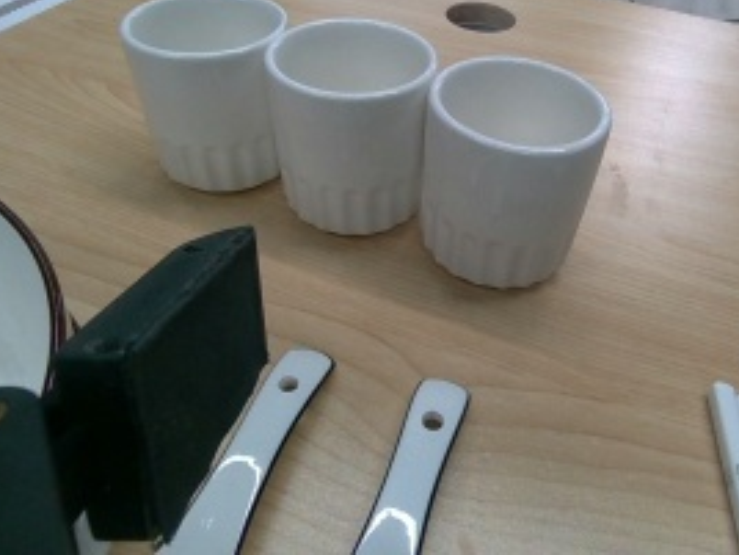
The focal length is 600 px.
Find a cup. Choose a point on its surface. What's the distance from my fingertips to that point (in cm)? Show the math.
Where the fingertips would meet: pixel (497, 257), depth ≈ 11.2 cm
Cup: pixel (519, 120), depth ≈ 23.9 cm
Forward = object depth - fingertip depth = 23.9 - 11.2 = 12.7 cm
Right of the fingertips ≈ 1.9 cm
Down from the fingertips ≈ -4.7 cm
Total distance = √(forward² + right² + down²) = √(12.7² + 1.9² + (-4.7)²) = 13.7 cm
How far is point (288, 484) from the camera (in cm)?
17.2
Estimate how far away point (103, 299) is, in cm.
21.3
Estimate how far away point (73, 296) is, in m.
0.214
